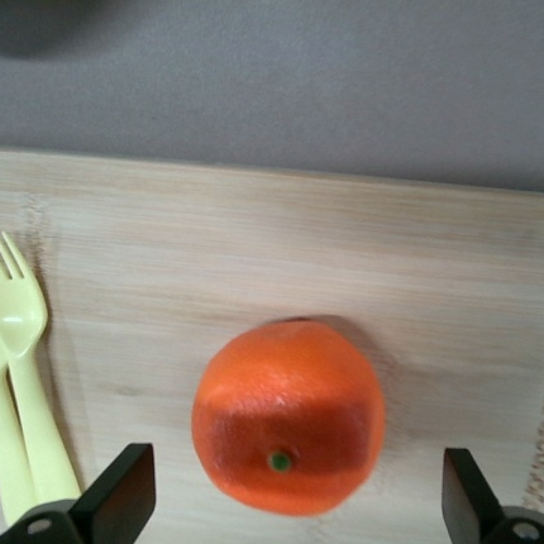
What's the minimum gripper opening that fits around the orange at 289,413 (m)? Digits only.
0.072
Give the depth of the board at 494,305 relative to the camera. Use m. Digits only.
0.204
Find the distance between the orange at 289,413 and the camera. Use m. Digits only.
0.168
